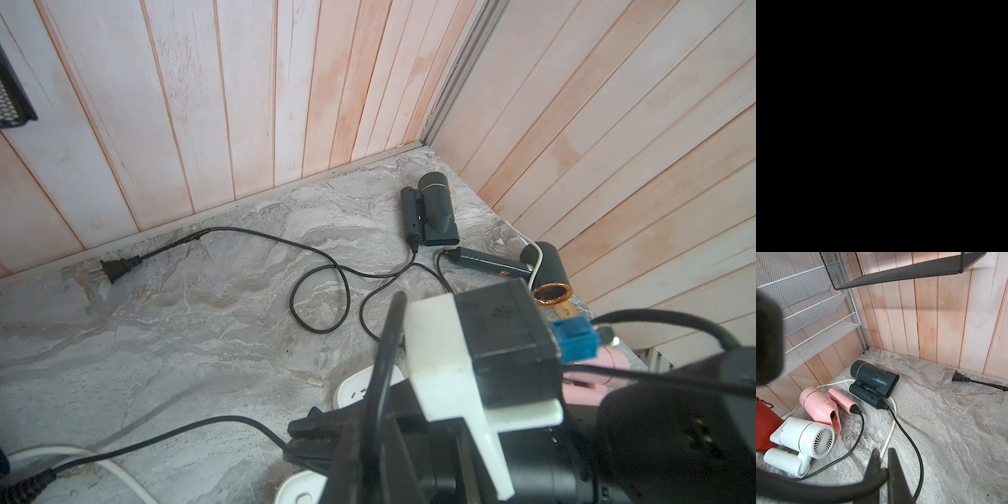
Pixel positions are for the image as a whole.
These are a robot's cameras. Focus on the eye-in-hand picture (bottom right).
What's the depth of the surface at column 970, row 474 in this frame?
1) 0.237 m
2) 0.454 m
1
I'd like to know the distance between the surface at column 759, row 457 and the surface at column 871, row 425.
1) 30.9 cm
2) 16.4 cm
1
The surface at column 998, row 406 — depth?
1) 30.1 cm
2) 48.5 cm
1
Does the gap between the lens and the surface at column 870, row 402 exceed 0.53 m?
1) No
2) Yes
1
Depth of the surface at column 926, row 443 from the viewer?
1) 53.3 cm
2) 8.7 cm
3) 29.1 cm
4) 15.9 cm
3
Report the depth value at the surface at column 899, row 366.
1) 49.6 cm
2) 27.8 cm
1
